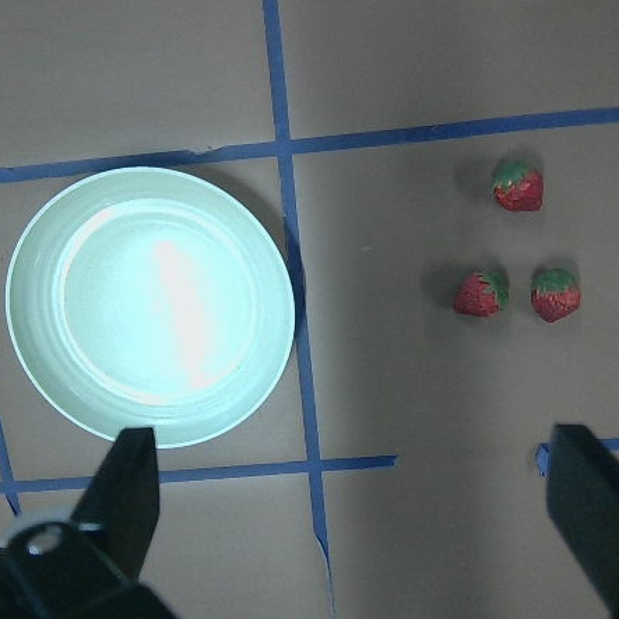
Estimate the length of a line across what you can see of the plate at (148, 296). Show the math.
Physical span ≈ 19.3 cm
Edges: (7, 283), (292, 328)
Apparent span = sqrt((292 - 7)^2 + (328 - 283)^2) = 289 px
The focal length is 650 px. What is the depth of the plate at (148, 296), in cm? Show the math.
Distance from the camera = focal length * physical span / apparent span = 650 * 19.3 / 289 = 43.4 cm
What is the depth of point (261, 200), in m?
0.441
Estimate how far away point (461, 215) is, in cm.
44.1
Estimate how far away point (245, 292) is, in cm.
44.9
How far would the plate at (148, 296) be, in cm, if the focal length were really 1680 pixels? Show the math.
Distance from the camera = focal length * physical span / apparent span = 1680 * 19.3 / 289 = 112.2 cm
